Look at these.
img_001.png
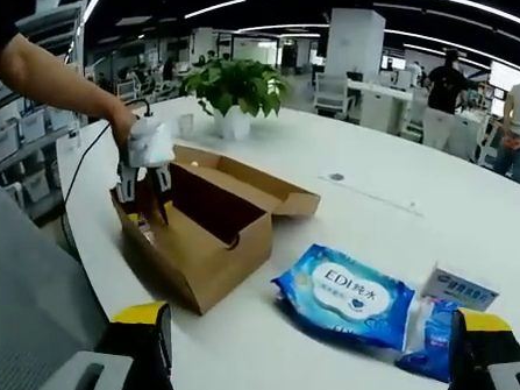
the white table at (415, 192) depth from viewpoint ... 22.0 inches.
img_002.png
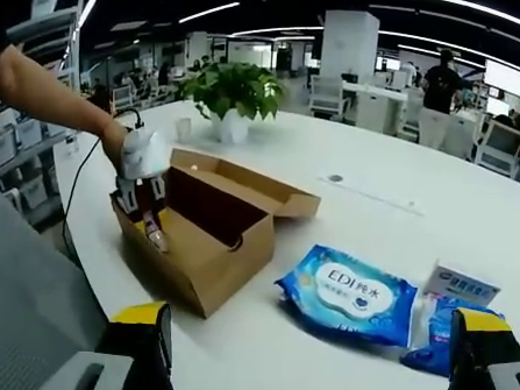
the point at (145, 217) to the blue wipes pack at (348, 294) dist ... 14.5 inches.
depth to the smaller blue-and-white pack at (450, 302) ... 8.5 inches.
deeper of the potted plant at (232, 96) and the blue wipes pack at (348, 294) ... The potted plant.
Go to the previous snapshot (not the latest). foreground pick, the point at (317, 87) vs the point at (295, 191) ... The point at (295, 191).
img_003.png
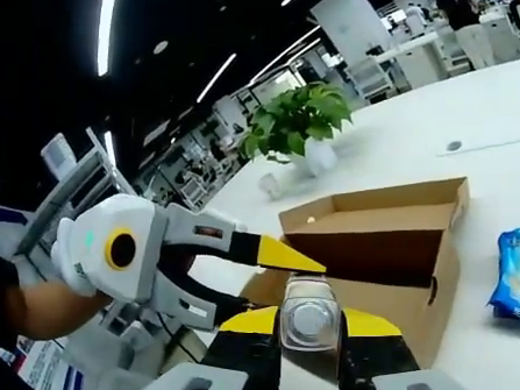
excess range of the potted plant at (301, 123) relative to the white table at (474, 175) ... 15.4 inches.
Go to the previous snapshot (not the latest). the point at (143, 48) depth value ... 190.8 inches.
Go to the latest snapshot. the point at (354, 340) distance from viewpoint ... 2.8 inches.
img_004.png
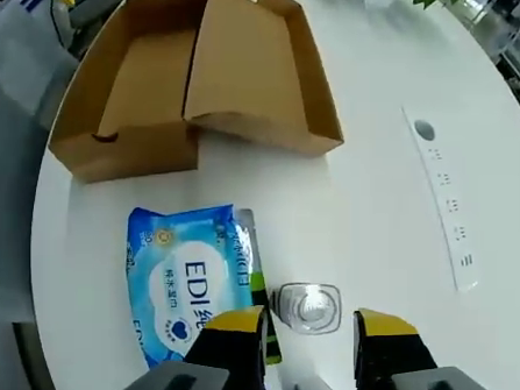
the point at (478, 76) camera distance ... 16.7 inches.
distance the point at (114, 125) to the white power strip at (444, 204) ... 18.3 inches.
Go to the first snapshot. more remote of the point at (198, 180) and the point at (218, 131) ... The point at (218, 131).
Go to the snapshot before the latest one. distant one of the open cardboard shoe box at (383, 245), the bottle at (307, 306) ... The open cardboard shoe box.
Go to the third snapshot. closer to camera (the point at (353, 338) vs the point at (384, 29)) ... The point at (353, 338).
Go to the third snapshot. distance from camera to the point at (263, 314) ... 3.8 inches.
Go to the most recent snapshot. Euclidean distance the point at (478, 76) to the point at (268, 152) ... 26.1 inches.
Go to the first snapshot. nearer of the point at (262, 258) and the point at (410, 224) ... The point at (262, 258).
